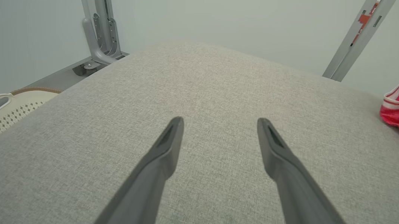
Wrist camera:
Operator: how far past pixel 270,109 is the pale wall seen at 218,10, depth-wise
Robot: ~432mm
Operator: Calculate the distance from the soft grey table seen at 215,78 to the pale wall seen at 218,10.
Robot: ~507mm
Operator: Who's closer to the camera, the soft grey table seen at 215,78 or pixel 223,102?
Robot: Pixel 223,102
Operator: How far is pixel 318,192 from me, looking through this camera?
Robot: ~59mm
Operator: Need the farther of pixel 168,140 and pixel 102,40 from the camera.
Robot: Pixel 102,40
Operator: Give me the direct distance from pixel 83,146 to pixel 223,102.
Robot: ~182mm
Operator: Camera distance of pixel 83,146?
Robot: ~205mm
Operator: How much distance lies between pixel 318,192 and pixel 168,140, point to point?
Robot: ~65mm
